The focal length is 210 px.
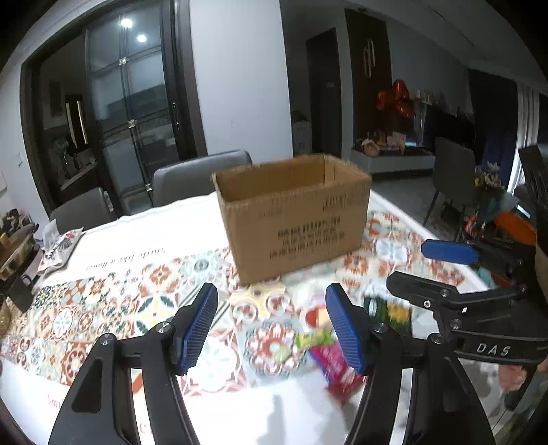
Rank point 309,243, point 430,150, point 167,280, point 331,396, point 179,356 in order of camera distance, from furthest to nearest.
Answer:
point 430,150 > point 167,280 > point 309,243 > point 331,396 > point 179,356

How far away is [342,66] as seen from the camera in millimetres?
1916

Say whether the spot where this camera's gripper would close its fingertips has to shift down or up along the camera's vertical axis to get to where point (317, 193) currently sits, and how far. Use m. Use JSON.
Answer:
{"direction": "up", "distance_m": 0.087}

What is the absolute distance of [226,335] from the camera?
26.8cm

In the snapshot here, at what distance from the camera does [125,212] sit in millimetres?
1403

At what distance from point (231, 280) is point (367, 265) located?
0.245 m

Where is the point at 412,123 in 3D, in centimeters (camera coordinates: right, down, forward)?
(205.4, -158.6, 224.7)

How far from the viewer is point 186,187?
0.675m

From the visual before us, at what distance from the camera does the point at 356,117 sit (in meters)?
2.126

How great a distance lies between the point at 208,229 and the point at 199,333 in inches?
17.02

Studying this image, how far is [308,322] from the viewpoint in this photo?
10.86 inches

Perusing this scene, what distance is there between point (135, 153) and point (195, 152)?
18.24 inches

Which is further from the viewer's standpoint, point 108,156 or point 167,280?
point 108,156

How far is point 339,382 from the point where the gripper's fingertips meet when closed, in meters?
0.166

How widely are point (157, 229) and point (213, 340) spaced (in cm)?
38.0

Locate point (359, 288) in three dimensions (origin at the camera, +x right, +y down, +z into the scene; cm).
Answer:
(14.2, 9.0, 31.4)

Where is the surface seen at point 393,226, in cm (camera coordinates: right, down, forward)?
(28.5, -1.4, 43.7)

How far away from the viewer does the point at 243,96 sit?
1.137m

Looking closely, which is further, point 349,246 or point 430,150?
point 430,150

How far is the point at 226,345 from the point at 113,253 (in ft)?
1.378

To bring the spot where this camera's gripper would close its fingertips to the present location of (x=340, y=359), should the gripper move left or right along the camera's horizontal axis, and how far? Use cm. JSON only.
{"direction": "right", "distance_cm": 8.0}

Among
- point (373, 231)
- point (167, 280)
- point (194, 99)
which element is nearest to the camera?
point (167, 280)

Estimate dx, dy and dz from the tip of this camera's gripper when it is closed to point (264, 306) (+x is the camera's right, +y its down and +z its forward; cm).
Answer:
(-1.1, 7.7, 17.5)

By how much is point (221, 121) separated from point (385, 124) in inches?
85.88

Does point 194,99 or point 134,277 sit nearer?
point 134,277

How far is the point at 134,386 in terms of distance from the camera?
0.617 feet

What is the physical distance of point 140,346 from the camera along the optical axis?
0.065m
